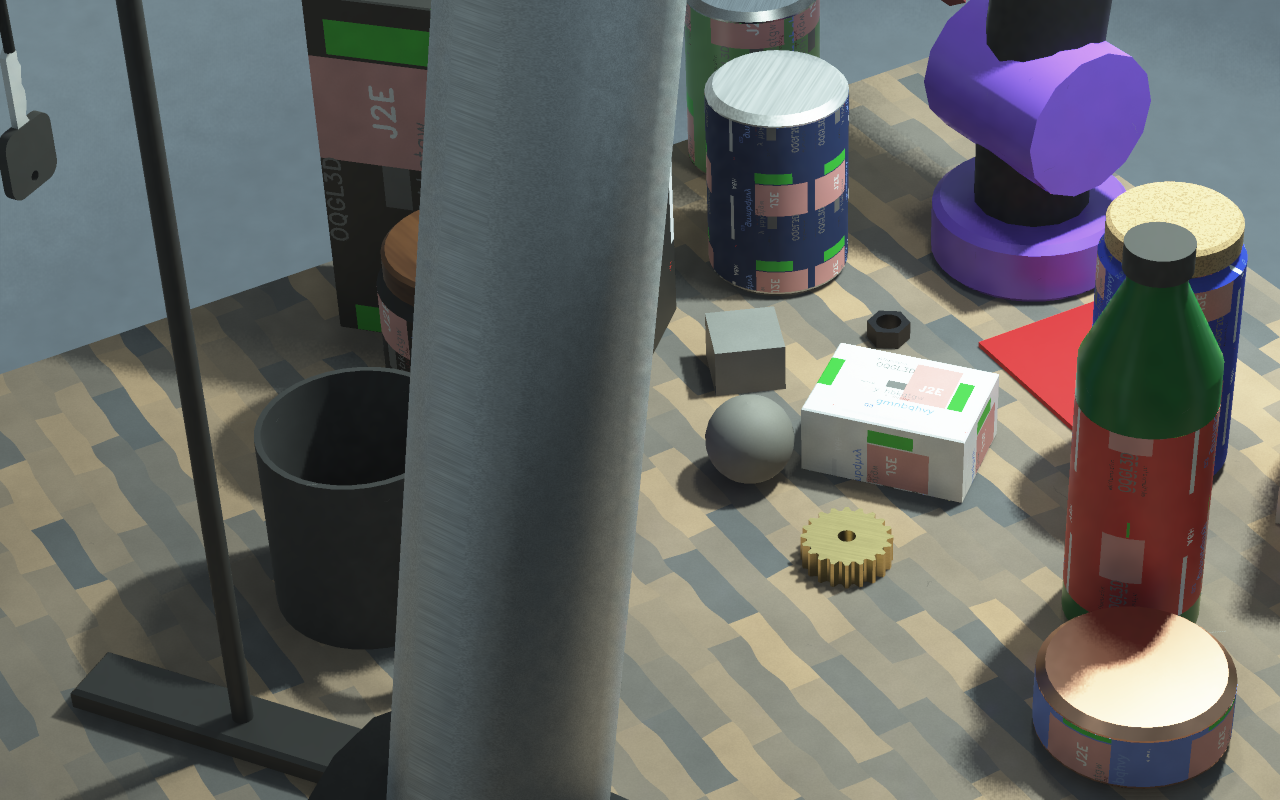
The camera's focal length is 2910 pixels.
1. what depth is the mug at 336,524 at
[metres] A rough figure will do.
1.3 metres
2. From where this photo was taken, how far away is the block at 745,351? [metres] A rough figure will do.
1.4 metres
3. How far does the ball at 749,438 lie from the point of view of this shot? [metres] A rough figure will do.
1.4 metres
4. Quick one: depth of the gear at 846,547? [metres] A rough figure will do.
1.3 metres
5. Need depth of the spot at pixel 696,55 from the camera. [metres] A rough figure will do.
1.6 metres
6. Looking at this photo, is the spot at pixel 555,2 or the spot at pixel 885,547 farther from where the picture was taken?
the spot at pixel 885,547
